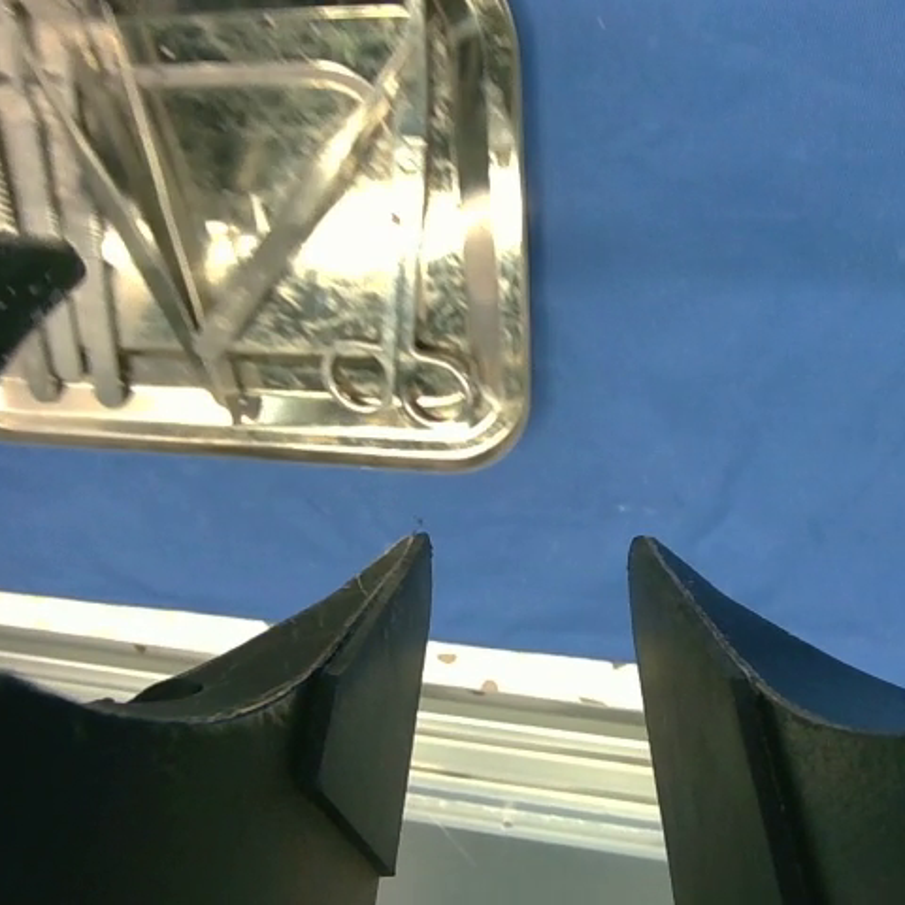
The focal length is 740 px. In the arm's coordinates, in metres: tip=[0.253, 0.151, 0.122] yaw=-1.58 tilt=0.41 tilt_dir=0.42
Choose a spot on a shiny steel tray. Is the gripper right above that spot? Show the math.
Shiny steel tray: at (283, 183)
Where the gripper would land: (590, 358)
Error right in the picture ≈ -0.097 m
Error up in the picture ≈ 0.053 m
Picture right, in the arm's axes = (cos(yaw), sin(yaw)) = (cos(-1.58), sin(-1.58)) = (-0.009, -1.000)
Picture up, in the arm's axes = (-sin(yaw), cos(yaw)) = (1.000, -0.009)
Move = error right · picture right + error up · picture up = -0.097 · (-0.009, -1.000) + 0.053 · (1.000, -0.009) = (0.054, 0.097) m
New position = tip + move = (0.253, 0.151) + (0.054, 0.097) = (0.307, 0.248) m
Length of the move = √(0.054² + 0.097²) = 0.111 m
Lined up (within 0.02 m)? 0.111 ≥ 0.02, so no
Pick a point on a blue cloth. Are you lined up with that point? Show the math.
Blue cloth: at (828, 225)
Where the gripper would land: (590, 358)
Error right in the picture ≈ 0.067 m
Error up in the picture ≈ 0.047 m
Picture right, in the arm's axes = (cos(yaw), sin(yaw)) = (cos(-1.58), sin(-1.58)) = (-0.009, -1.000)
Picture up, in the arm's axes = (-sin(yaw), cos(yaw)) = (1.000, -0.009)
Move = error right · picture right + error up · picture up = 0.067 · (-0.009, -1.000) + 0.047 · (1.000, -0.009) = (0.046, -0.067) m
New position = tip + move = (0.253, 0.151) + (0.046, -0.067) = (0.299, 0.084) m
Length of the move = √(0.046² + (-0.067)²) = 0.081 m
Lined up (within 0.02 m)? 0.081 ≥ 0.02, so no
